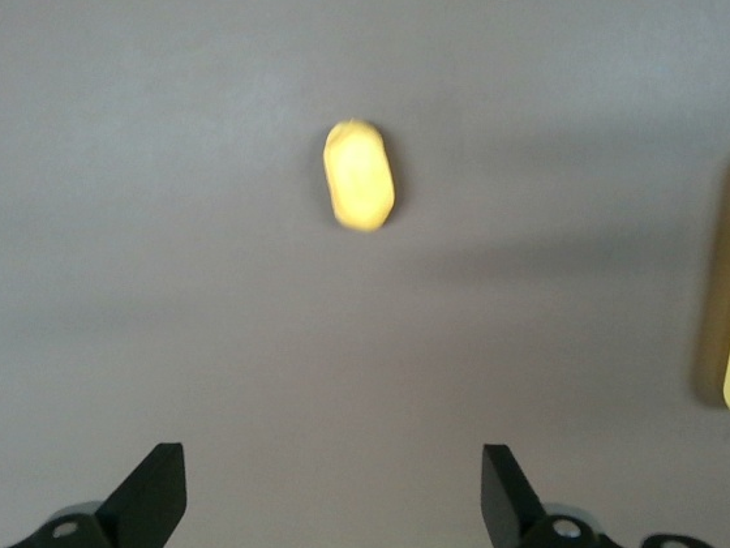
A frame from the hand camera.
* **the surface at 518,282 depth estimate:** 467 mm
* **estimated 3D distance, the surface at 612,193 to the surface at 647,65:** 105 mm
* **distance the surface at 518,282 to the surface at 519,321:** 39 mm
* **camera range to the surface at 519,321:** 477 mm
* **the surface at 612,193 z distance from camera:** 441 mm
